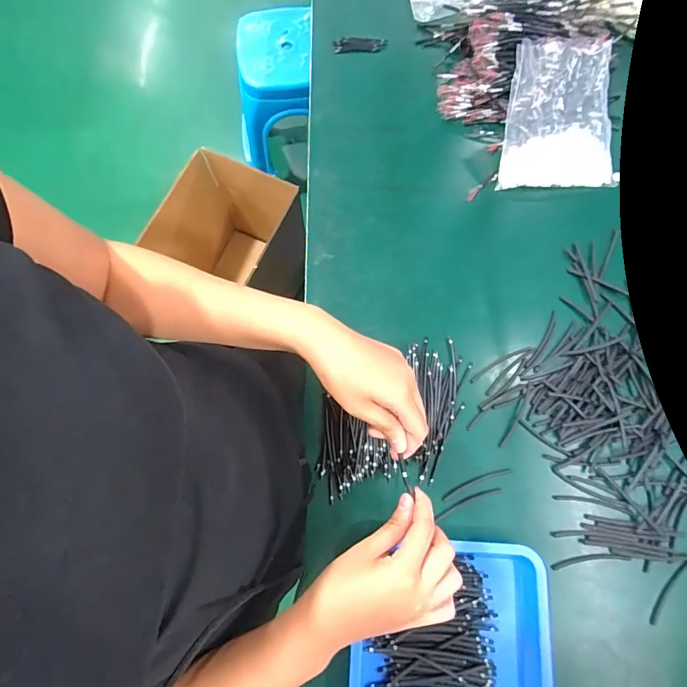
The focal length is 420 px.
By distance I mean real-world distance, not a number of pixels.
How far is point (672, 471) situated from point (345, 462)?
0.500 meters

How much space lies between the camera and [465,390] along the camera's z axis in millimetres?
666

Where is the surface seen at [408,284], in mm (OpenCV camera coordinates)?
(111, -100, 714)

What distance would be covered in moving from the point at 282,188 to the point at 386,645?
3.340 feet

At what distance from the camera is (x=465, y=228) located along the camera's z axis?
0.744 meters

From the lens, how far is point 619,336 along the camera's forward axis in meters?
0.685

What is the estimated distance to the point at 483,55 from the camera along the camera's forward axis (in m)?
0.756

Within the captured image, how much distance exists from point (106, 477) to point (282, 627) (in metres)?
0.228

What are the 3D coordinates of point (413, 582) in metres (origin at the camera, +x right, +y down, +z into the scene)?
(0.054, 0.184, 0.323)

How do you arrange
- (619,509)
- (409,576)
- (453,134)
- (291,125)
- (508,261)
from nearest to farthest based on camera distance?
(409,576) < (619,509) < (508,261) < (453,134) < (291,125)

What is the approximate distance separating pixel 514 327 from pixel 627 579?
401mm

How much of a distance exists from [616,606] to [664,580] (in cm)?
8.5

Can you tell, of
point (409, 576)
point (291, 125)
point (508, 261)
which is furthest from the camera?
point (291, 125)

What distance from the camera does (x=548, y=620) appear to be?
57.9 centimetres

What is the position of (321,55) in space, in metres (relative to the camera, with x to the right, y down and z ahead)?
(-0.044, -0.579, 0.841)

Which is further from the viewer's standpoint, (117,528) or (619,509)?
(619,509)

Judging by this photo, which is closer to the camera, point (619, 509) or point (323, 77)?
point (619, 509)

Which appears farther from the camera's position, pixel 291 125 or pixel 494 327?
pixel 291 125

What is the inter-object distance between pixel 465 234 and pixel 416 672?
26.41 inches

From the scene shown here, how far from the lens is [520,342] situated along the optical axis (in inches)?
27.06

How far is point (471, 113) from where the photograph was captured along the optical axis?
2.607 feet

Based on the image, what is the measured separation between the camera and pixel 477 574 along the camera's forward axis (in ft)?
1.947

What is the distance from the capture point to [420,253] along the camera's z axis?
28.59 inches
